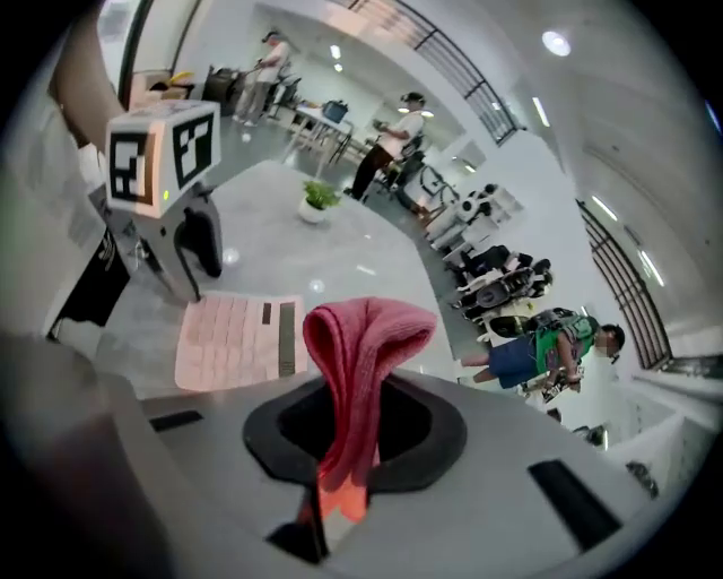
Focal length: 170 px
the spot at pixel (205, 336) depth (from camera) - 0.15 m
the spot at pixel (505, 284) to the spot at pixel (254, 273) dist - 2.79 m
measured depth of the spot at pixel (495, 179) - 2.69 m
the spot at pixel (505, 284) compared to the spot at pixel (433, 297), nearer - The spot at pixel (433, 297)
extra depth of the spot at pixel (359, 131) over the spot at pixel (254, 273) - 3.05 m
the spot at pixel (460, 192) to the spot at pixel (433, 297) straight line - 4.10 m
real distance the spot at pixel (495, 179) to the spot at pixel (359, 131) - 3.26 m
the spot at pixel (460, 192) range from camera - 3.36 m
